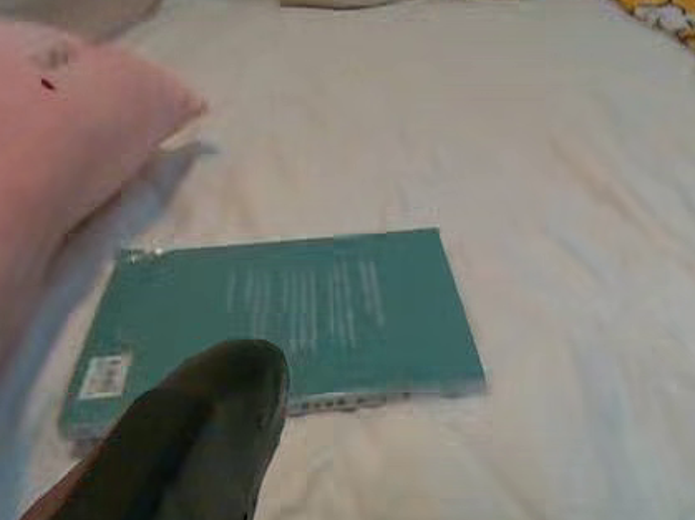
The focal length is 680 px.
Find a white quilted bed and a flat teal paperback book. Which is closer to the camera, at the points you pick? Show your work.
White quilted bed: pixel (606, 279), depth ~ 45.8 cm
Flat teal paperback book: pixel (282, 320), depth ~ 41.4 cm
Depths: 41.4 < 45.8
Closer: flat teal paperback book
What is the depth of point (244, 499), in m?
0.086
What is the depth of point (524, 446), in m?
0.344
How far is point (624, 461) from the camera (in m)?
0.343
